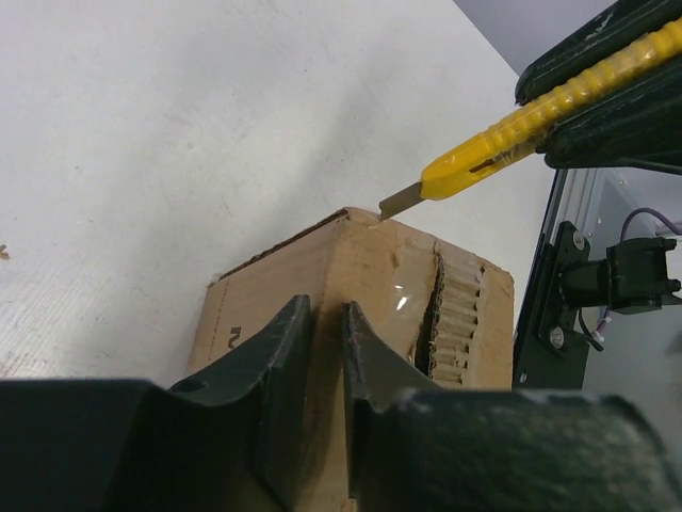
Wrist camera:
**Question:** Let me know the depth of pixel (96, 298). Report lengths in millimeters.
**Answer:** 297 millimeters.

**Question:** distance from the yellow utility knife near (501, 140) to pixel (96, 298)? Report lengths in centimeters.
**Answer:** 28.8 centimeters.

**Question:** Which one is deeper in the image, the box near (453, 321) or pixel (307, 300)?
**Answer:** The box near (453, 321).

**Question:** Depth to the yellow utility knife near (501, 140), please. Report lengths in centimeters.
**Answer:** 12.6 centimeters.

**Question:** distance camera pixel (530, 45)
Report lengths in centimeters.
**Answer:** 63.2 centimeters.

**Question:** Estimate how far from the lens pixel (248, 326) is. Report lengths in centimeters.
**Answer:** 20.7 centimeters.

